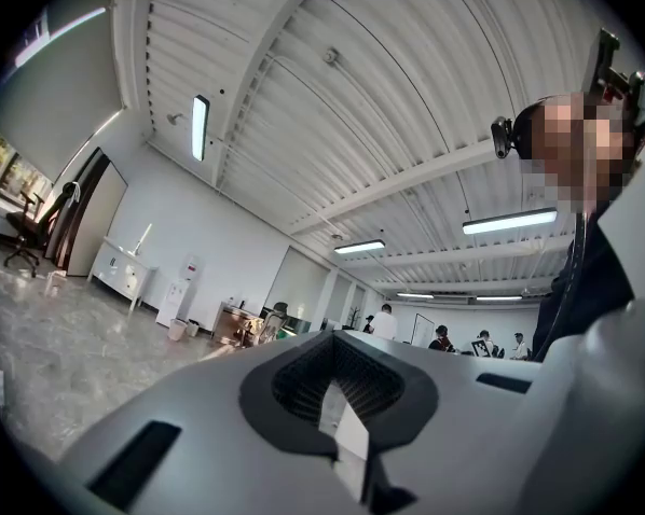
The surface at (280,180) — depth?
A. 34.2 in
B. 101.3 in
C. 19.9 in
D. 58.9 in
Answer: B. 101.3 in
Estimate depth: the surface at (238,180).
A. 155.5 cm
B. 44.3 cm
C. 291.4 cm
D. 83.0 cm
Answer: C. 291.4 cm
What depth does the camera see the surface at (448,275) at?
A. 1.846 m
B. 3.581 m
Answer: B. 3.581 m
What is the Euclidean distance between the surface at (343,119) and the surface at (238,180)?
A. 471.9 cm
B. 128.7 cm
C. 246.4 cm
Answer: C. 246.4 cm
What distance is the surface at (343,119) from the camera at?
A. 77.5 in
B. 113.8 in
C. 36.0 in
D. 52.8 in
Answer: D. 52.8 in
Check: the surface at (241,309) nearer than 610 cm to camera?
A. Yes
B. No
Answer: A. Yes
